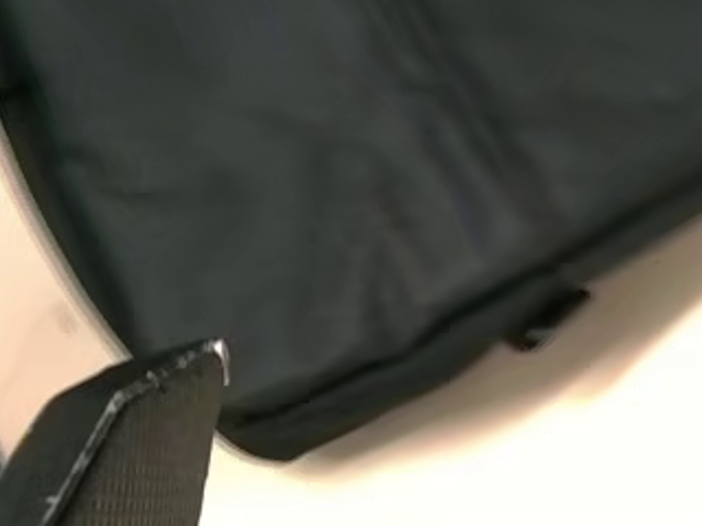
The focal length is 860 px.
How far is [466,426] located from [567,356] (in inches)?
1.03

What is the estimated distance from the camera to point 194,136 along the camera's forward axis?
19.9cm

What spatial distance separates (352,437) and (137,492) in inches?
4.56

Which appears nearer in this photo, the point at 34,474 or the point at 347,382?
the point at 34,474

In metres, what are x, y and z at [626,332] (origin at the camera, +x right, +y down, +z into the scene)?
(0.057, 0.014, 0.173)

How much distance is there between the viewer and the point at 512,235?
0.161 m

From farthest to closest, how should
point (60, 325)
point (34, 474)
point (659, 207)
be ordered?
1. point (60, 325)
2. point (659, 207)
3. point (34, 474)

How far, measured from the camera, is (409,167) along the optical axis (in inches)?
6.88

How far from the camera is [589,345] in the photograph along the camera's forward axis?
17.5cm

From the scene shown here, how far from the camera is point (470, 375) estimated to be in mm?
184

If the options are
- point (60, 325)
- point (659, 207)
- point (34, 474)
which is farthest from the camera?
point (60, 325)

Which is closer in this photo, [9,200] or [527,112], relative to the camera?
[527,112]

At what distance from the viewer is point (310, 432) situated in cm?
18.0

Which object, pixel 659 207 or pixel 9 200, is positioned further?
pixel 9 200

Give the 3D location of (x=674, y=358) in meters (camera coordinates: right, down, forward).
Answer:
(0.065, 0.019, 0.168)

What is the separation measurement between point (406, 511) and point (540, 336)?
4.7cm

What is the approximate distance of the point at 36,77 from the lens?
0.220m

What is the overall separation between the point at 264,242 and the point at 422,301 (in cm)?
3.9

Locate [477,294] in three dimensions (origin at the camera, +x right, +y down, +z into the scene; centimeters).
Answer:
(2.4, 0.6, 16.2)

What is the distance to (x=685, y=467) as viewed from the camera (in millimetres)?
159

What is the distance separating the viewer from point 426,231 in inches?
6.67

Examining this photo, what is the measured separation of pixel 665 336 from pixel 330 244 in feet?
0.234

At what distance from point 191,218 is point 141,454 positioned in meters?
0.121
